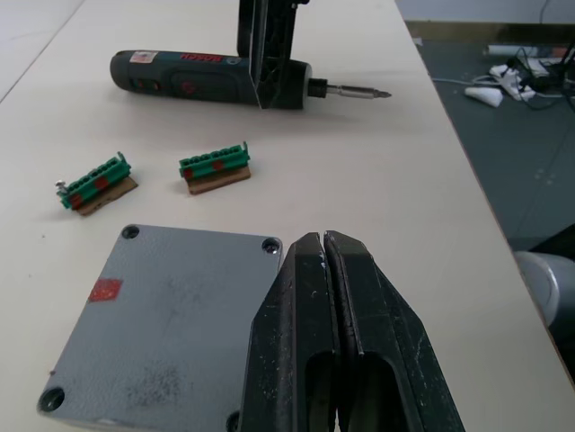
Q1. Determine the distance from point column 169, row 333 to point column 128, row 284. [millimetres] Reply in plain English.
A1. They're about 27mm apart.

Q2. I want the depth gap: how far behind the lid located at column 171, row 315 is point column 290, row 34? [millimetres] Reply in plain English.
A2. Point column 290, row 34 is farther by 85mm.

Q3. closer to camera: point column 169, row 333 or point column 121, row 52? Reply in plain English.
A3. Looks like point column 169, row 333.

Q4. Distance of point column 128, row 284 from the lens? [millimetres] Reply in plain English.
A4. I'd say 133mm.

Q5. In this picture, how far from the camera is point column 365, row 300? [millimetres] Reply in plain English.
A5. About 64mm.

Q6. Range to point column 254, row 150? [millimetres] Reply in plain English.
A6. I'd say 253mm.

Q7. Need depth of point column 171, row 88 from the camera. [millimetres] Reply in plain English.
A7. Estimated at 279mm.

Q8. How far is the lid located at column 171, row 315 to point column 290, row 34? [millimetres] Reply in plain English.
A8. It's about 172mm.

